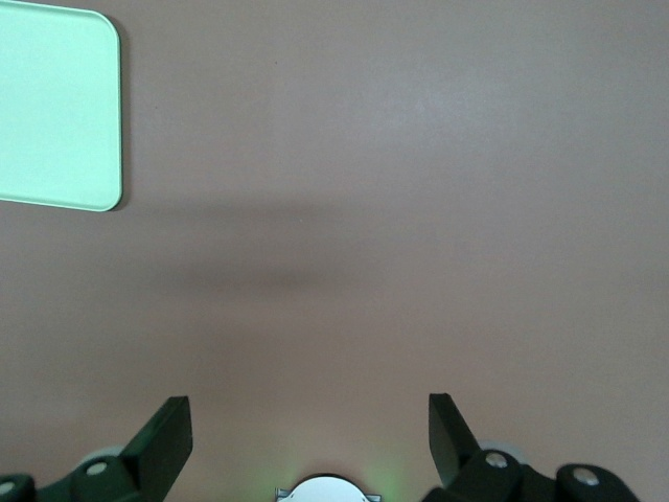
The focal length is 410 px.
**Question:** Depth reading at the point at (498,219)? Tell me briefly.
**Answer:** The point at (498,219) sits 56.1cm from the camera.

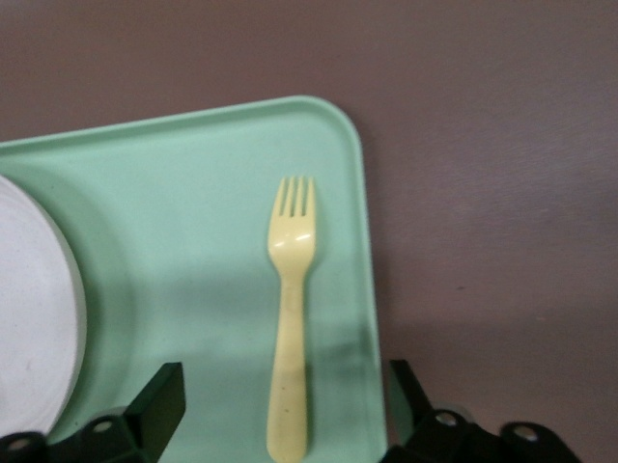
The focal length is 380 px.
**Question:** Depth reading at the point at (191,367)? Tell me briefly.
**Answer:** The point at (191,367) sits 21.2cm from the camera.

